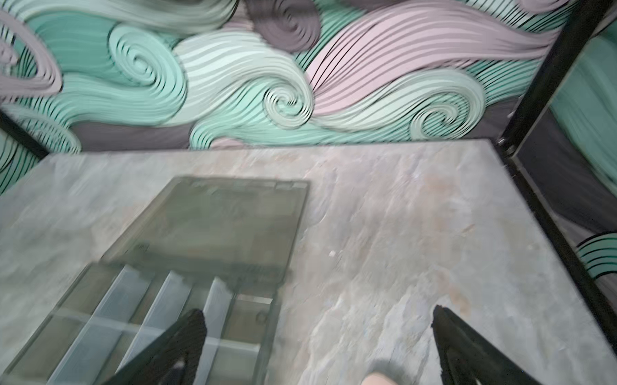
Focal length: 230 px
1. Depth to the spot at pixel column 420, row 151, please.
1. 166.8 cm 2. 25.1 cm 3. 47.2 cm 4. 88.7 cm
3
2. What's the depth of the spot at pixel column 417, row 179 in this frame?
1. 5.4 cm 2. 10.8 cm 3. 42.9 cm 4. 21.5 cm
3
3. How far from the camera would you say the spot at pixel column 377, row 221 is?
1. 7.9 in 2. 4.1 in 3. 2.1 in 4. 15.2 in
4
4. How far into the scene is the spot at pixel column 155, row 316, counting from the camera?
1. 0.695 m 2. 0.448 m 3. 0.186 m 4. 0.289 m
4
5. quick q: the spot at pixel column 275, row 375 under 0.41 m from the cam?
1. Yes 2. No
1
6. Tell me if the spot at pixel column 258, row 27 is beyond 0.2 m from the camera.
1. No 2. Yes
2
